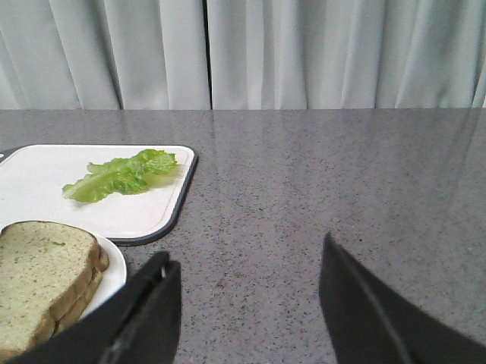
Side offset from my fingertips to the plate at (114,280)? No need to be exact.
Left by 13 centimeters
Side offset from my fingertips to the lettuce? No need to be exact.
Left by 17 centimeters
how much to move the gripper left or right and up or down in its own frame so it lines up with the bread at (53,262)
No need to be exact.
Left by 18 centimeters / down by 13 centimeters
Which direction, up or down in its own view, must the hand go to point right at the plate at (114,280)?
Down
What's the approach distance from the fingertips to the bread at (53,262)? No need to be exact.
20 centimeters
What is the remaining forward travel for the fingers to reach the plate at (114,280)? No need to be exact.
21 centimeters
